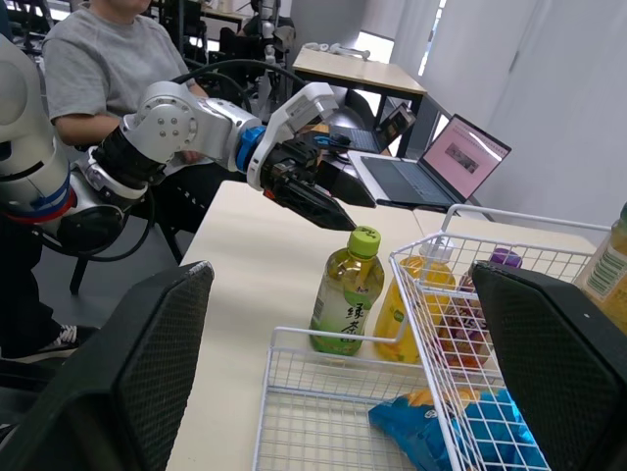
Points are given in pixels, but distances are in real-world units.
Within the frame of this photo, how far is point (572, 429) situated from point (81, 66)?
1110mm

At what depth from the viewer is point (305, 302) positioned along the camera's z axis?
482 millimetres

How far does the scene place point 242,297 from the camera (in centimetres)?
46.9

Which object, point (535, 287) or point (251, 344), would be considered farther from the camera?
point (251, 344)

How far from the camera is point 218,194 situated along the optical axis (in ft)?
2.256

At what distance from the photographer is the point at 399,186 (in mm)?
1150

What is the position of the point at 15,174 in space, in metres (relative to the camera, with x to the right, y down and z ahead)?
(-0.244, -0.050, 0.306)

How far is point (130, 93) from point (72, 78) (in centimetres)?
13.0

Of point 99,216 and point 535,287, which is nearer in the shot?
point 535,287

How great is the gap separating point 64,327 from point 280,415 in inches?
39.54

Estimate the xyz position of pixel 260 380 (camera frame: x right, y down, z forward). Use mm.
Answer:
(-55, 141, 375)

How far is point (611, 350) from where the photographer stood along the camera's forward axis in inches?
2.43

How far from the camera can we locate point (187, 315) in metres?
0.082

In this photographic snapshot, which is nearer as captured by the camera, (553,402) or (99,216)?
(553,402)

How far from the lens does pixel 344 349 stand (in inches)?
15.90

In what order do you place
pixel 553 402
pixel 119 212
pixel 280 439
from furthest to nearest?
1. pixel 119 212
2. pixel 280 439
3. pixel 553 402

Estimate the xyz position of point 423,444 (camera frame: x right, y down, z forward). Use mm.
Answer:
(71, 138, 252)

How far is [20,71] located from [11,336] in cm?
85.0

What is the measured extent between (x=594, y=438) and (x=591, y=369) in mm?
11

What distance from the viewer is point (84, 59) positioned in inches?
35.25

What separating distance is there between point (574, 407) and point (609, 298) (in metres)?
0.224

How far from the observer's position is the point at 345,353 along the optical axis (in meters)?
0.407

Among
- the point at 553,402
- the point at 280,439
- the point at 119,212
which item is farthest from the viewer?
the point at 119,212
